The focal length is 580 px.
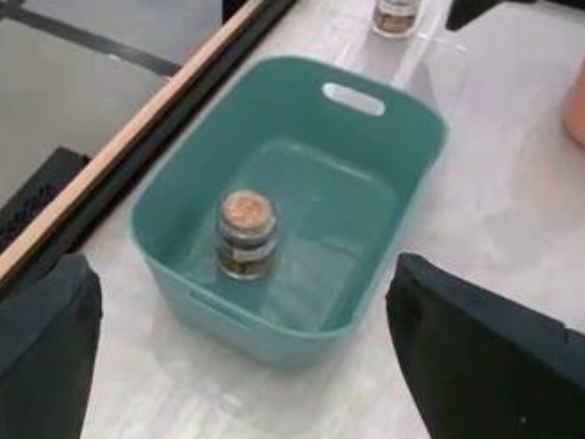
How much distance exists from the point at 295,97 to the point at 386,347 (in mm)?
190

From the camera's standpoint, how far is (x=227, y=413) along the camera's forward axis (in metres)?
0.346

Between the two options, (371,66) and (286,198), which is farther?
(371,66)

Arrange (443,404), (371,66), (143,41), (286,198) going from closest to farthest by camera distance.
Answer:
(443,404) → (286,198) → (371,66) → (143,41)

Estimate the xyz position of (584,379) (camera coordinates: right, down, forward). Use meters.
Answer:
(0.030, 0.017, 0.068)

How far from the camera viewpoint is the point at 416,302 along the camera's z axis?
9.8 cm

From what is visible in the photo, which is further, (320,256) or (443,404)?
(320,256)

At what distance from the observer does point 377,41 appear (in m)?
0.579

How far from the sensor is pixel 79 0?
6.485ft

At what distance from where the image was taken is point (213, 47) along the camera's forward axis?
1.746 ft

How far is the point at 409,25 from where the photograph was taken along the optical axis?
0.578 metres

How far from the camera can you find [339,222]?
0.436 m

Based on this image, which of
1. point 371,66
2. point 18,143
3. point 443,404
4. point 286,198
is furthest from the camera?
point 18,143

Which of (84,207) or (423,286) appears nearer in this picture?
(423,286)

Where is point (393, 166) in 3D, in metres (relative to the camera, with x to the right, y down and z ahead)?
(0.072, -0.039, 0.444)

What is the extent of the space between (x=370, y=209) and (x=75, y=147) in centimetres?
130.3

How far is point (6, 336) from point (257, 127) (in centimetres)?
39.0

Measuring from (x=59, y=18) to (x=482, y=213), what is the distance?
186.6 centimetres

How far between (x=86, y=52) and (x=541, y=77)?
158.8 cm

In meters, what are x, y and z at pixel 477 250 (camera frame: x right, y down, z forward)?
(0.128, 0.021, 0.441)

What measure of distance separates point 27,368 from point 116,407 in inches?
11.70

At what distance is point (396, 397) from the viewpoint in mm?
368

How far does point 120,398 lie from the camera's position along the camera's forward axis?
0.341m
